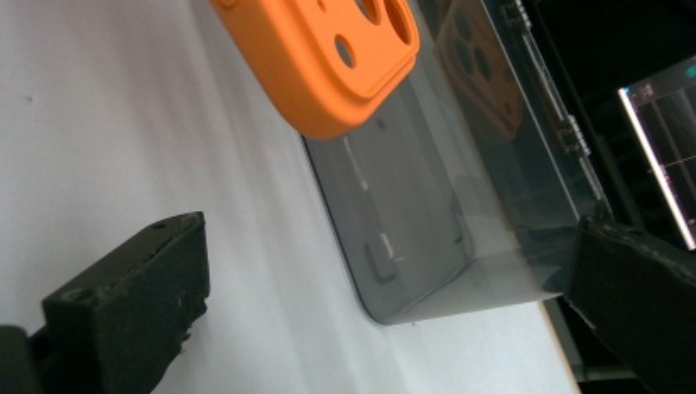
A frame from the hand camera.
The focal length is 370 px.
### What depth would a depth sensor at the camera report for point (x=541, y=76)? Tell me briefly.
The depth is 0.268 meters.

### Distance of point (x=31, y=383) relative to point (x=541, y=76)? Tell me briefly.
Around 0.308 meters, point to point.

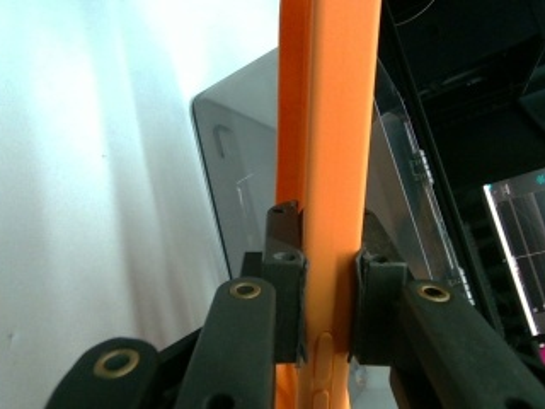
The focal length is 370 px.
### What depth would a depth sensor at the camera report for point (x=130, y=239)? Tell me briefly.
The depth is 0.149 meters.

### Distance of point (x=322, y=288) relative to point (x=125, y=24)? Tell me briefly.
Around 0.175 meters, point to point.

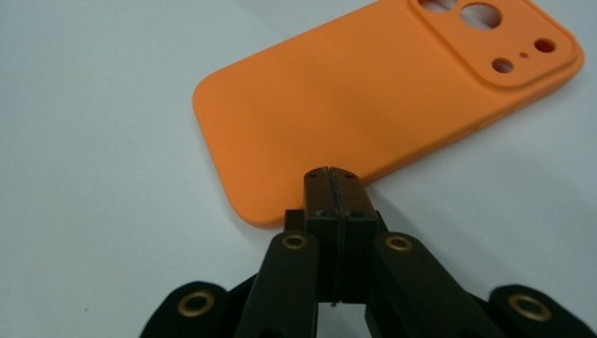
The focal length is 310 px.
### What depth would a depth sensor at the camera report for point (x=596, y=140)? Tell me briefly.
The depth is 0.115 meters.

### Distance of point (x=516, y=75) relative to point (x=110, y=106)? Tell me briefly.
Around 0.180 meters, point to point.

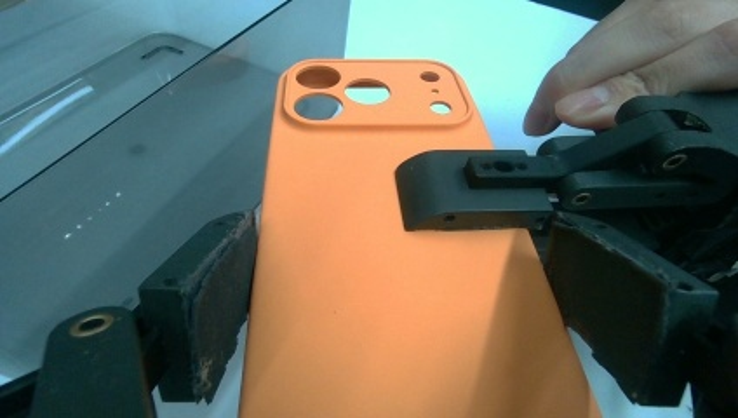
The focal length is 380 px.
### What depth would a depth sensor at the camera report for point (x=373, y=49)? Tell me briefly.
The depth is 0.320 meters.

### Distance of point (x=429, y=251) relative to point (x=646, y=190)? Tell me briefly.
Around 0.059 meters, point to point.

